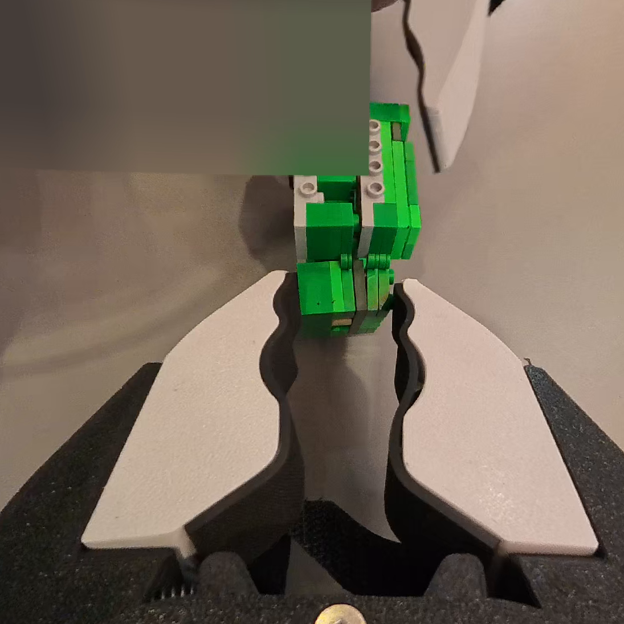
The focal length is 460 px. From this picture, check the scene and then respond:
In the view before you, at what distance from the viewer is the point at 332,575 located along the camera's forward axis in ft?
0.475

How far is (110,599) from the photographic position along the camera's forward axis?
0.187 ft

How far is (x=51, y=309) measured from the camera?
18.7 centimetres

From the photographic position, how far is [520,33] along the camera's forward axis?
0.247 m

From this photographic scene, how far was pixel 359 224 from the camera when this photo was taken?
0.414ft

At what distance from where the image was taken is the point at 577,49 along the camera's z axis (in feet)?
0.792

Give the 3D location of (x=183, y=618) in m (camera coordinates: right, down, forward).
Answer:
(-0.014, 0.034, 0.051)

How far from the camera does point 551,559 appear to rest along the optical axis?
0.058m

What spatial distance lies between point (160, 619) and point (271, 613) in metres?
0.012

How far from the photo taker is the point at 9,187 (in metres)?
0.212

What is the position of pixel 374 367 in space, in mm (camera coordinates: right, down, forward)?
(25, 22, 172)

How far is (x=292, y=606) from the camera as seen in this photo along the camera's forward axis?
5.2 centimetres

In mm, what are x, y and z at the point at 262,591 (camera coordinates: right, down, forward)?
(-15, 88, 144)
